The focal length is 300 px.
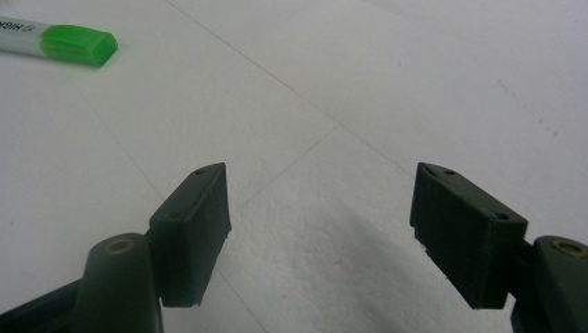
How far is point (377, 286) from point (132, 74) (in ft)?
0.619

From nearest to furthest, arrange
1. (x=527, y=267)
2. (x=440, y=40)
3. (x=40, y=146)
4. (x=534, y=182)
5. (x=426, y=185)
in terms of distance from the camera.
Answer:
(x=527, y=267) < (x=426, y=185) < (x=534, y=182) < (x=40, y=146) < (x=440, y=40)

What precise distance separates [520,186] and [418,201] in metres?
0.082

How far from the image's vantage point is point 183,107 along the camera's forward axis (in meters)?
0.176

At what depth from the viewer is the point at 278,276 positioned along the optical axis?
0.125m

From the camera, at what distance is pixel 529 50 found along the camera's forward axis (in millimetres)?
189

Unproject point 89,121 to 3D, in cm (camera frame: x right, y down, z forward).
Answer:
(-11.8, -2.6, 17.3)

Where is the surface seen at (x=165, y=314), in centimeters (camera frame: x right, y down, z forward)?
(-5.0, 5.9, 11.8)

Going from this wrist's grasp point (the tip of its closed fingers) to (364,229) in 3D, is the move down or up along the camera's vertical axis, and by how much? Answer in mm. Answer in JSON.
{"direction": "down", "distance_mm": 22}

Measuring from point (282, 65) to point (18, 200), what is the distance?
15.8 centimetres

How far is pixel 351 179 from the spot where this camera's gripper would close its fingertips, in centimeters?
3.9

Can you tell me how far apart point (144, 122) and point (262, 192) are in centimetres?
8.3

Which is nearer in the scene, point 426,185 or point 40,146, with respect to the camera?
point 426,185

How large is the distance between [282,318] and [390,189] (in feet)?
0.244

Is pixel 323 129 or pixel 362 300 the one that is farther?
pixel 323 129

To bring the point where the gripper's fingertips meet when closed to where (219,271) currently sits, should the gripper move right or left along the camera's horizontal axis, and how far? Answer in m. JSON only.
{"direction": "left", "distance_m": 0.040}

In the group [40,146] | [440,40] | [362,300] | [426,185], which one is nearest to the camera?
[426,185]

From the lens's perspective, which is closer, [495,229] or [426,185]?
[495,229]

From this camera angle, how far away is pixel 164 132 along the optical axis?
167mm

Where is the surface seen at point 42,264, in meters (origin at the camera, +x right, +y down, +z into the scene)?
(-0.110, 0.043, 0.131)

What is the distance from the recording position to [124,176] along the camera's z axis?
0.153 metres

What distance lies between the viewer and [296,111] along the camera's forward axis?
0.559ft

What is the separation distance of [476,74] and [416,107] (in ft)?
0.158

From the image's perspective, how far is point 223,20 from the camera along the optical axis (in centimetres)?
21.9

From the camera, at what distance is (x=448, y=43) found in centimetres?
19.5

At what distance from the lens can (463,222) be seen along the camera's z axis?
74 millimetres

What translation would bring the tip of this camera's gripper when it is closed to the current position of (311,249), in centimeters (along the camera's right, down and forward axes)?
(-0.1, 2.9, 1.8)
